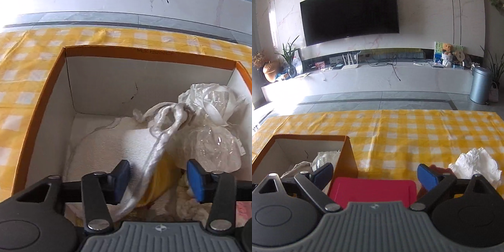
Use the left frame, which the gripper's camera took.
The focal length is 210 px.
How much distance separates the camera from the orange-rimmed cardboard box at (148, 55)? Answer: Approximately 8.8 inches.
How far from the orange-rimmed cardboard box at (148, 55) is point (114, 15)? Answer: Approximately 57.6 inches.
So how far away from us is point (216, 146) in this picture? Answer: Approximately 7.0 inches.
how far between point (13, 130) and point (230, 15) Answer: Approximately 70.4 inches.
